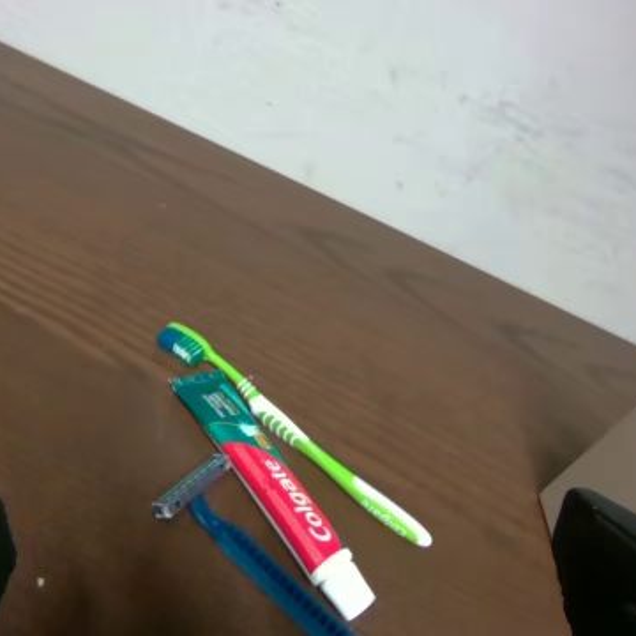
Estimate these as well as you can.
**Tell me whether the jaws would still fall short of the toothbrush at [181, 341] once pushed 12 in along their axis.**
No

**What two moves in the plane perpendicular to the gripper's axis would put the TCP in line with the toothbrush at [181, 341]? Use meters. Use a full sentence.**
The alignment correction needed for the toothbrush at [181, 341] in the end effector's frame is 0.051 m left and 0.085 m down.

